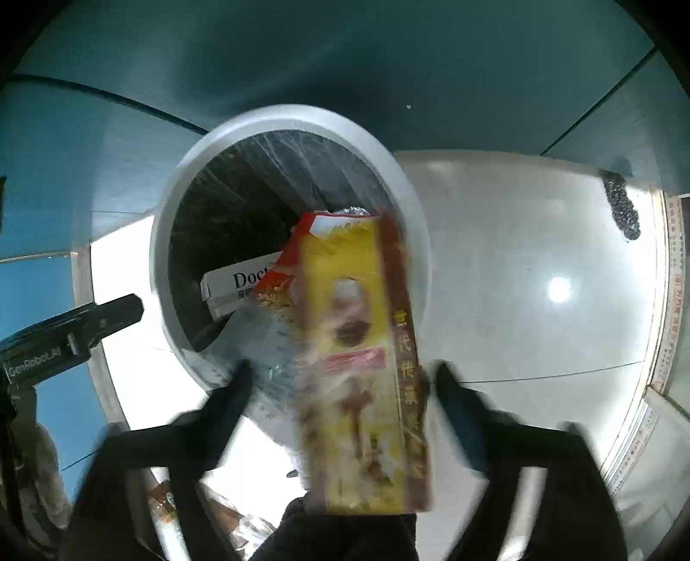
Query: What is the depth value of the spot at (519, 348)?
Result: 34.6 centimetres
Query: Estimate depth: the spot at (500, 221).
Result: 32.5 centimetres
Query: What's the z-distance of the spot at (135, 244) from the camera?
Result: 53.5 centimetres
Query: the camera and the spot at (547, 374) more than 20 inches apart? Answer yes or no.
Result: no
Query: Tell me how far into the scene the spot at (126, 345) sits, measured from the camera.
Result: 61.8 centimetres
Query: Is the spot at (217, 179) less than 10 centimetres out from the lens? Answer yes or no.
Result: no
